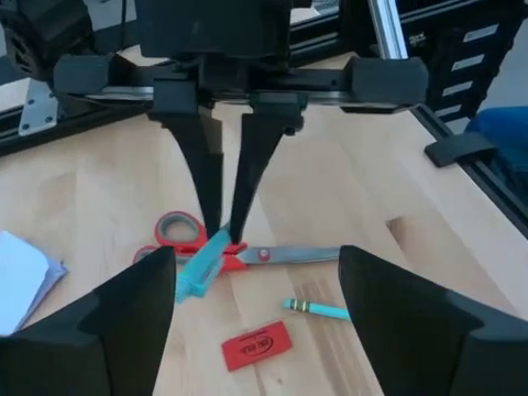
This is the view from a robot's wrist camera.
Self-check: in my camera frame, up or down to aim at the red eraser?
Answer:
down
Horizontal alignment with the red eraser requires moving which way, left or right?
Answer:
right
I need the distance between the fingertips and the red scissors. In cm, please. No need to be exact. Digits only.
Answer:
19
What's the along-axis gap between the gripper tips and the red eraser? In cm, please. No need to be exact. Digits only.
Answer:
11
